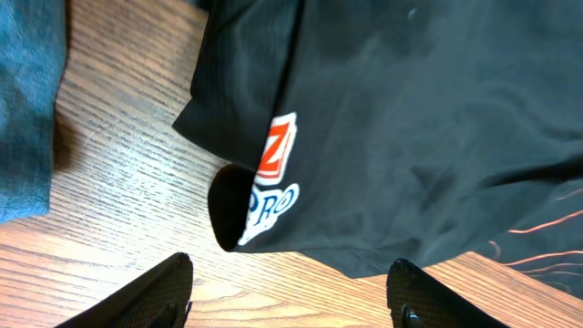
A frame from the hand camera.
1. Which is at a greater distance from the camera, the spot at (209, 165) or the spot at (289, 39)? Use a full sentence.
In terms of distance to the camera, between the spot at (209, 165) and the spot at (289, 39) the larger belongs to the spot at (209, 165).
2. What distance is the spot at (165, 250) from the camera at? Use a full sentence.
From the look of it, the spot at (165, 250) is 16.4 cm from the camera.
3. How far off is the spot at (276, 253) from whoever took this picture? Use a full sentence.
Along the camera's viewing axis, the spot at (276, 253) is 17.9 cm out.
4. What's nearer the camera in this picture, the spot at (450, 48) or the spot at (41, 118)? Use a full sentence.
From the camera's viewpoint, the closer of the spot at (450, 48) and the spot at (41, 118) is the spot at (41, 118).
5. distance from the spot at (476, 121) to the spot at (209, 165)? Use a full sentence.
The real-world distance between the spot at (476, 121) and the spot at (209, 165) is approximately 14.2 cm.
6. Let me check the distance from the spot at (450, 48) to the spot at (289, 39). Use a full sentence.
The Euclidean distance from the spot at (450, 48) to the spot at (289, 39) measures 7.6 cm.
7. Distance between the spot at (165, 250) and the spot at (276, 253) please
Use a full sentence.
A straight line from the spot at (165, 250) to the spot at (276, 253) would be 6.3 cm long.
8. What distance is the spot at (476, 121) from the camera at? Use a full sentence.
From where the picture was taken, the spot at (476, 121) is about 15.8 cm away.
